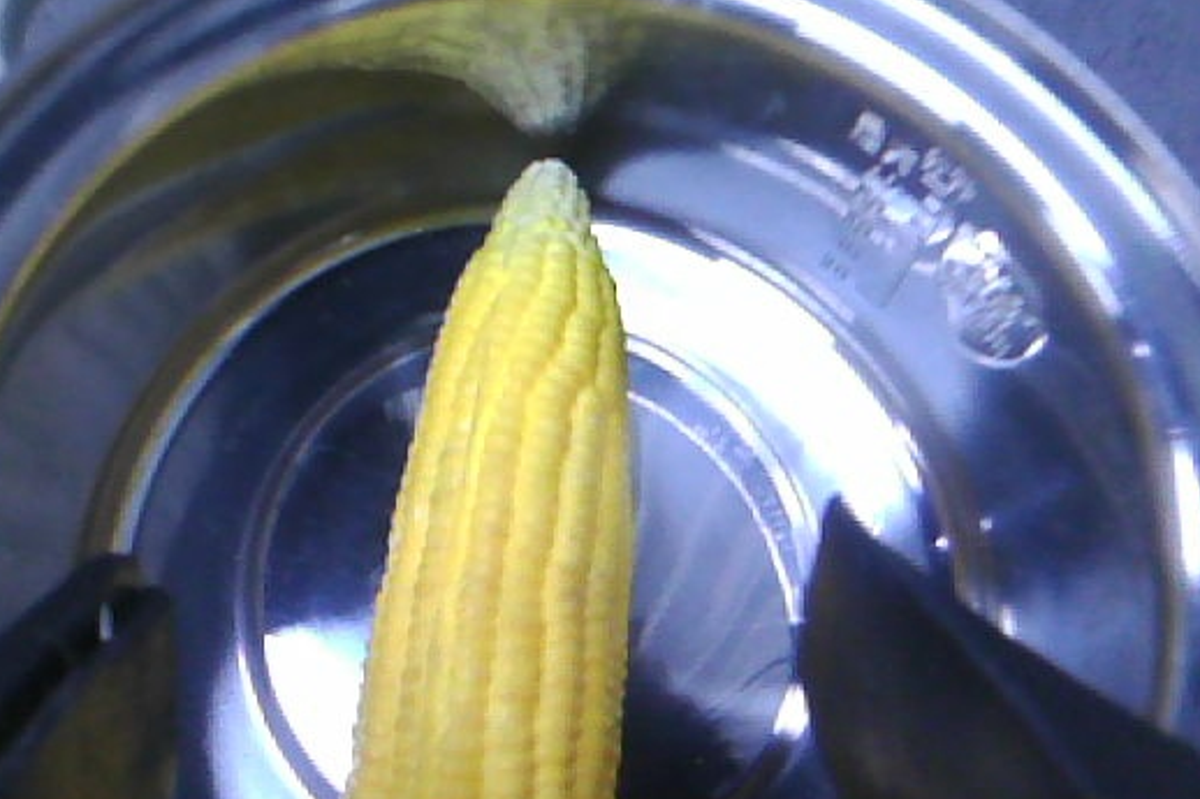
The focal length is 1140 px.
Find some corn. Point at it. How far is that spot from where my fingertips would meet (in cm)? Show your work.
Where the fingertips would meet: at (487, 629), depth ≈ 11.7 cm
Corn: at (494, 672), depth ≈ 20.1 cm
Forward = object depth - fingertip depth = 20.1 - 11.7 = 8.4 cm
Right of the fingertips ≈ 0.3 cm
Down from the fingertips ≈ 3.1 cm
Distance = √(forward² + right² + down²) = √(8.4² + 0.3² + 3.1²) = 9.0 cm
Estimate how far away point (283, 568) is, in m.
0.265
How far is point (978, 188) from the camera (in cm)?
21.7
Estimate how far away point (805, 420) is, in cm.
26.7
